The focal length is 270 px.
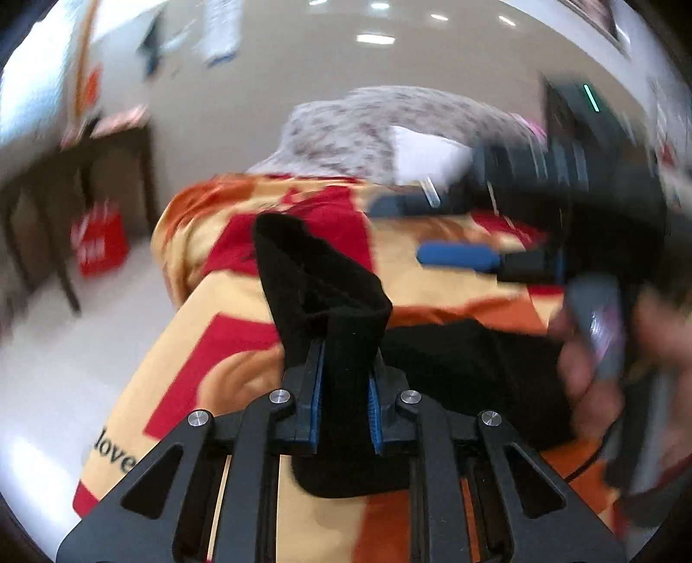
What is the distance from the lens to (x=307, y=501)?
140 millimetres

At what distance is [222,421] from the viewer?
0.07 metres

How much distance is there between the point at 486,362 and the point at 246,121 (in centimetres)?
141.0

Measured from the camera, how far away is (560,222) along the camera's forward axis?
0.246 ft

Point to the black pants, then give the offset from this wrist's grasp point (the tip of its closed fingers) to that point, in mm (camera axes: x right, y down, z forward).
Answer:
(467, 368), offset (112, 41, 81)

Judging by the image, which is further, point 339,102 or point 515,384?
point 339,102

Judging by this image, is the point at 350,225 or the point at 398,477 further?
the point at 350,225

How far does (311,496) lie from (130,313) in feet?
3.93

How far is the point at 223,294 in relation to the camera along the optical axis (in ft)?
1.02

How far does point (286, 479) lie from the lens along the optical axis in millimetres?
153

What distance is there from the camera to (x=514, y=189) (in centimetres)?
7.4

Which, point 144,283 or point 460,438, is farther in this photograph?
point 144,283

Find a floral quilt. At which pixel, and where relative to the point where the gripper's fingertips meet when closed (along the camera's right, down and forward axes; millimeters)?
(368,130), offset (95, -602, 741)

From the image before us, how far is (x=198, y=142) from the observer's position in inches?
46.15

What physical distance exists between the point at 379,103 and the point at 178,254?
0.87 m

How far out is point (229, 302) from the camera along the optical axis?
299 mm

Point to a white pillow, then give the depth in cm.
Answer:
(428, 156), 79.2 cm

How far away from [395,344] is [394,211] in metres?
0.15

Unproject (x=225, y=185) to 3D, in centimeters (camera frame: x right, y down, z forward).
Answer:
(-27.1, -22.8, 54.6)

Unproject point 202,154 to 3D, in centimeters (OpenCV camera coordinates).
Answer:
(-78.0, -72.0, 121.2)
